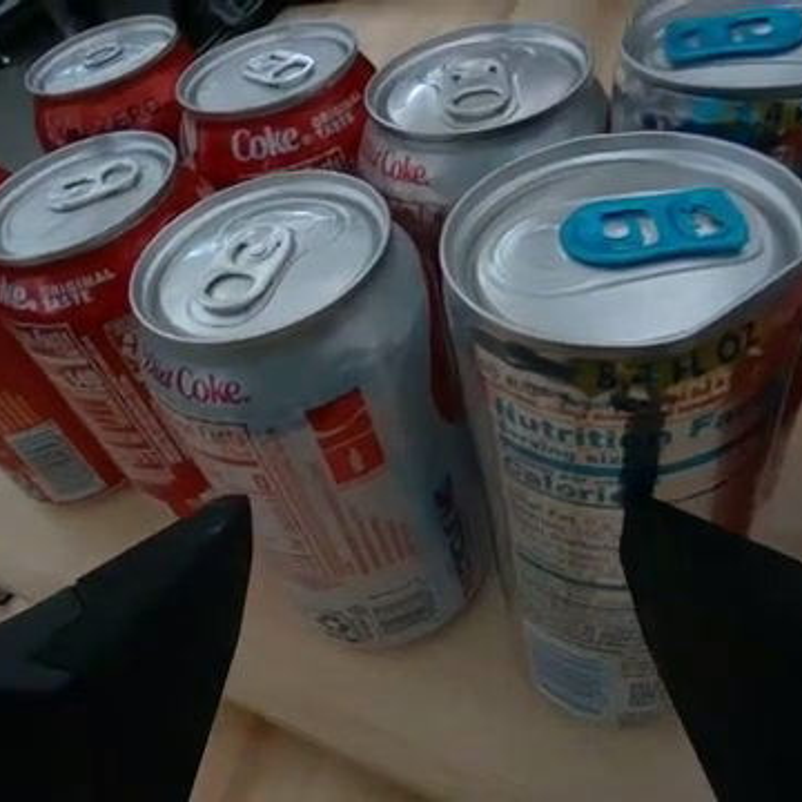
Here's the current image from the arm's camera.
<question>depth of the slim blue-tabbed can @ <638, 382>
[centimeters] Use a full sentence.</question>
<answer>From where the picture was taken, the slim blue-tabbed can @ <638, 382> is about 9.7cm away.</answer>
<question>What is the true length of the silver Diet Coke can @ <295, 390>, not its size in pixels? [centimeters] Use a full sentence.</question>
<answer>The object referred to as the silver Diet Coke can @ <295, 390> is roughly 13.0cm long.</answer>
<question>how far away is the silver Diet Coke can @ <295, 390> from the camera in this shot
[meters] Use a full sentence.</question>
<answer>The estimated depth of the silver Diet Coke can @ <295, 390> from the camera is 0.135m.</answer>
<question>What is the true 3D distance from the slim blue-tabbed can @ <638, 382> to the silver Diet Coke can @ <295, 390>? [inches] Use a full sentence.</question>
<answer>The Euclidean distance from the slim blue-tabbed can @ <638, 382> to the silver Diet Coke can @ <295, 390> measures 2.5in.</answer>
